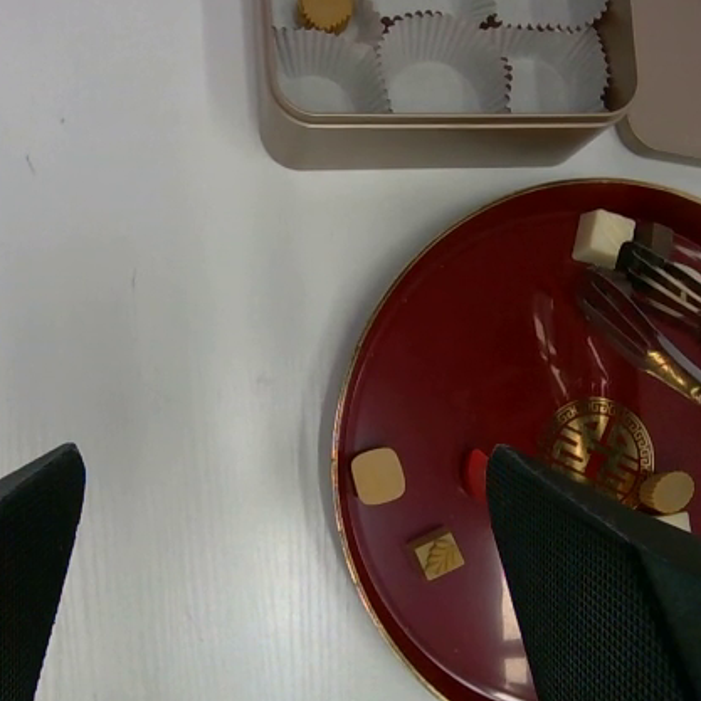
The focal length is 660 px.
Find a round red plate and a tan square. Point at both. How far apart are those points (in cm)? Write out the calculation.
Round red plate: at (478, 342), depth: about 35.7 cm
Tan square: at (377, 474), depth: about 33.7 cm
Difference across the image: about 9.0 cm
Depth difference = 35.7 - 33.7 = 2.0 cm
Straight-line distance = sqrt(difference across the image^2 + depth difference^2) = sqrt(9.0^2 + 2.0^2) = 9.2 cm
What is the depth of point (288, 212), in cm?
35.4
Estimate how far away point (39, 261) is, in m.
0.338
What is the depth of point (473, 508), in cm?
35.2
